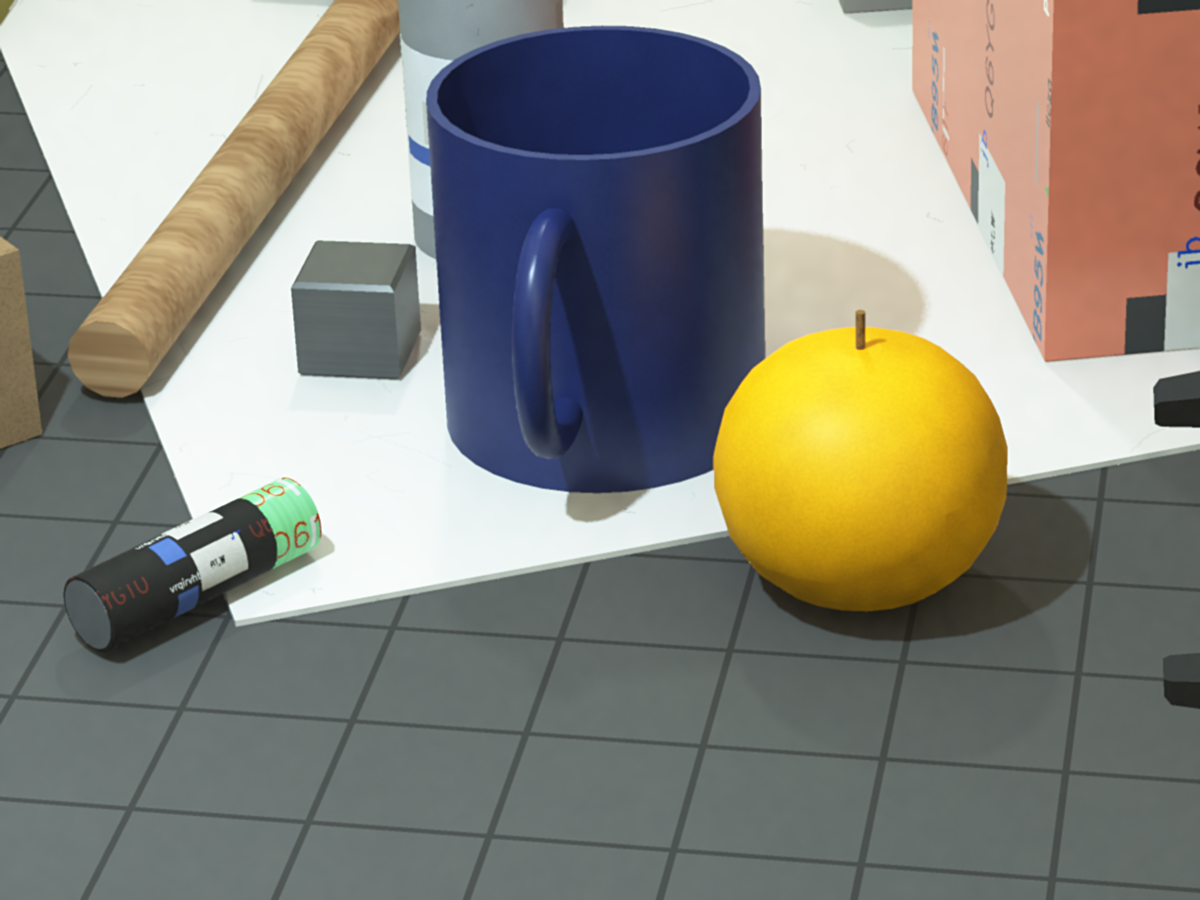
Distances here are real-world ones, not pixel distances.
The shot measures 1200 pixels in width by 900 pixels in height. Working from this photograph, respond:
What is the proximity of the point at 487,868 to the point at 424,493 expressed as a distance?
0.18 metres

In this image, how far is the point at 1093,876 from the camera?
84.3 cm

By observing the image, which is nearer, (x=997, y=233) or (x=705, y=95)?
(x=705, y=95)

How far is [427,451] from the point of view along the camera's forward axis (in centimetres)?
102.7

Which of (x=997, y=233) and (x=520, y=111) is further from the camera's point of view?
(x=997, y=233)

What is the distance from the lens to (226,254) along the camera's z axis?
111.1cm

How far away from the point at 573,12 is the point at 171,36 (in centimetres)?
14.3

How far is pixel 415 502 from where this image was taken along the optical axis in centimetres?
100.2

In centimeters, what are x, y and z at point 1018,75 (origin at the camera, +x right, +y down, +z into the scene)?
(12.1, -10.8, 106.0)

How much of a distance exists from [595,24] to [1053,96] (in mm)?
308

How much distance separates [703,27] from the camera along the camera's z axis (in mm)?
1289

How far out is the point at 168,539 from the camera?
3.109ft

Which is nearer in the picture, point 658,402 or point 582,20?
point 658,402

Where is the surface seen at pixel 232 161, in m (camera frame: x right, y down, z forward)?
(-0.114, -0.090, 1.142)

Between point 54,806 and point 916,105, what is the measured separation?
461 mm

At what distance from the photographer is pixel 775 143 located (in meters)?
1.20

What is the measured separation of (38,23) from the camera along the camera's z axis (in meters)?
1.31

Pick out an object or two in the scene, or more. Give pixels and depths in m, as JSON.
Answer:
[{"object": "cube", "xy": [356, 309], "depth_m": 1.055}]
